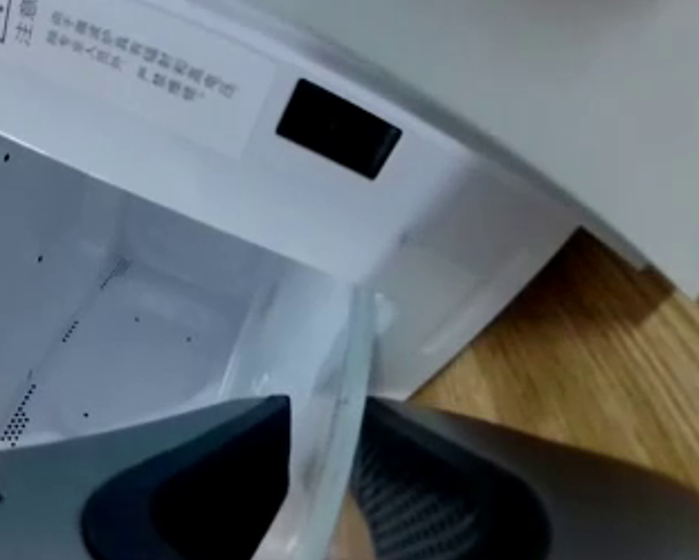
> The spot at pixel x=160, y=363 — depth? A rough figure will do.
Approx. 32cm.
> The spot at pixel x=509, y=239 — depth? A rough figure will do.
Approx. 8cm.
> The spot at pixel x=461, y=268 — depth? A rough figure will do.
Approx. 8cm.
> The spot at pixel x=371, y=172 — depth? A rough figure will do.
Approx. 7cm.
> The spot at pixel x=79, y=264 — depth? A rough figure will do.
Approx. 27cm.
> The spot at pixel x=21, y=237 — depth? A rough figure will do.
Approx. 18cm.
